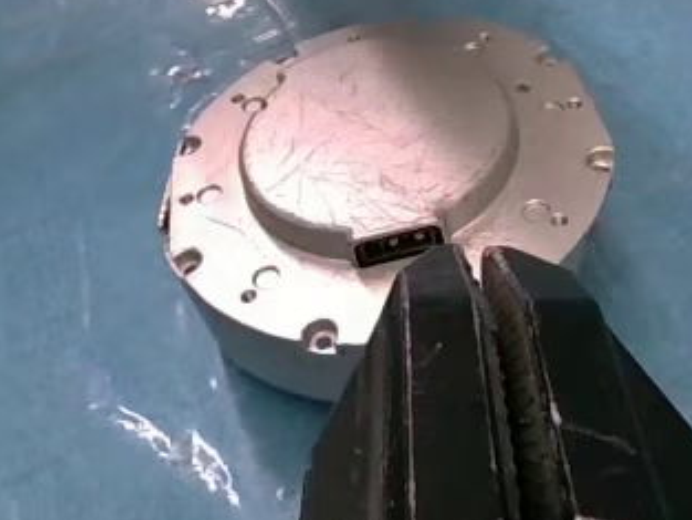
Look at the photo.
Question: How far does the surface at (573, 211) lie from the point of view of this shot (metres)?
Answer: 0.154 m.

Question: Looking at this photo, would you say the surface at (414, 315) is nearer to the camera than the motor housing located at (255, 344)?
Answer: Yes.

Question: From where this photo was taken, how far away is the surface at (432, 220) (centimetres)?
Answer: 15.8 cm.

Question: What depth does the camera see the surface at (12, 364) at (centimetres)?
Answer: 21.3 cm.

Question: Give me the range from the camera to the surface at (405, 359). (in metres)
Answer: 0.073 m.

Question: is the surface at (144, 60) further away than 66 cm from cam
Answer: No.

